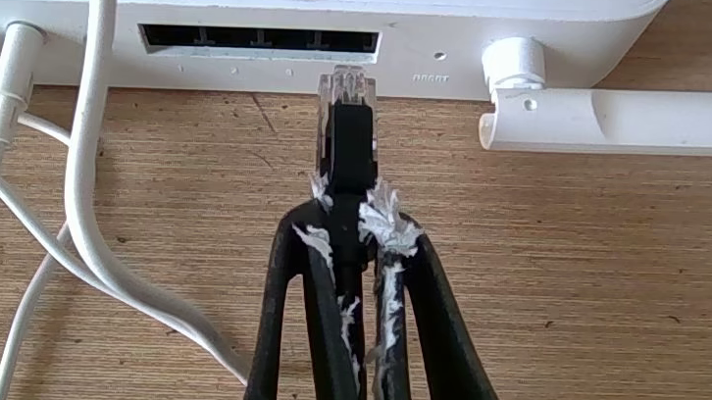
Input: Distance of the surface at (133, 173) from the lens? Use cm. Just the number.
Output: 16
Input: The surface at (397, 156) vs the surface at (574, 121), which is nearer the lens?
Output: surface at (574, 121)
Input: Depth to the surface at (679, 228), please. Use cm. Just the number.
Output: 16
Input: Which lies at the greater depth: the surface at (169, 147) or the surface at (164, 357)?
Output: surface at (169, 147)
Input: Tell me how far into the scene the surface at (597, 340) sits, measured from the camera. Use cm. Just the number.
Output: 15
